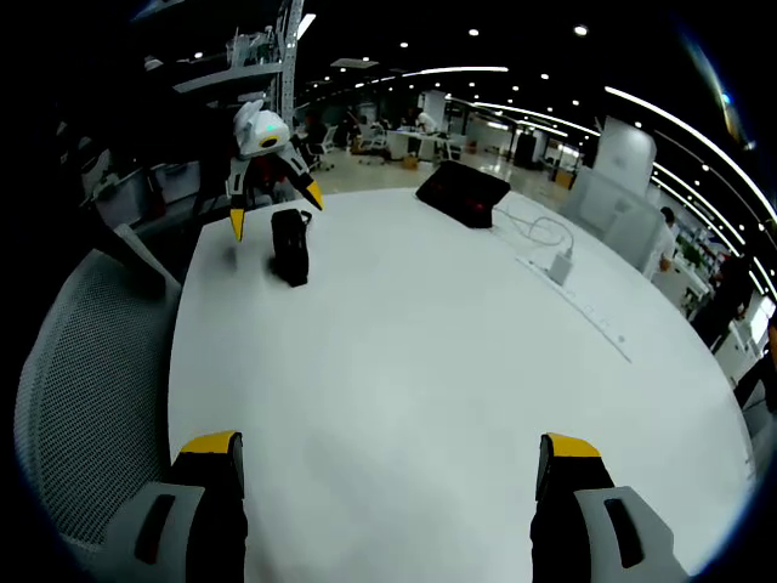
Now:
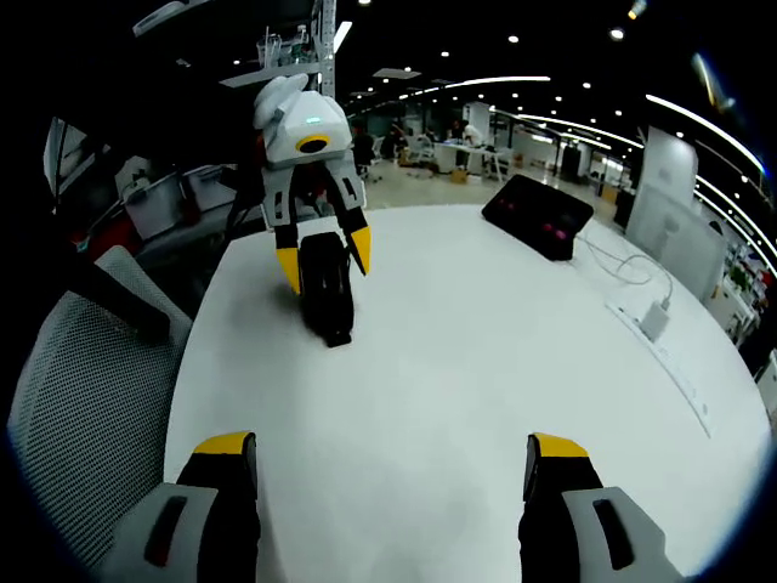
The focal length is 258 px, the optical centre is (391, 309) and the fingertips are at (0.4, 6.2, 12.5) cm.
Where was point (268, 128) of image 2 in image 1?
[241, 134]
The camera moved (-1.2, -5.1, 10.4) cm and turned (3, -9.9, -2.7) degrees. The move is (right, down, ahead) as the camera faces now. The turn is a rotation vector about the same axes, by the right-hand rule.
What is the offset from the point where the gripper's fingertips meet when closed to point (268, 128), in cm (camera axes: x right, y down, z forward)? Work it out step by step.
Same point in image 1: (241, 134)
Lens distortion: too large to triangulate
Estimated depth: about 16.3 cm
Right of the camera: about -10.6 cm
Down from the camera: about -15.7 cm
From the fingertips = (right, down, depth) - fingertips = (-10.6, -15.7, 16.3) - (0.4, 6.2, 12.5) = (-11.0, -21.9, 3.8) cm
Between the fingers? no
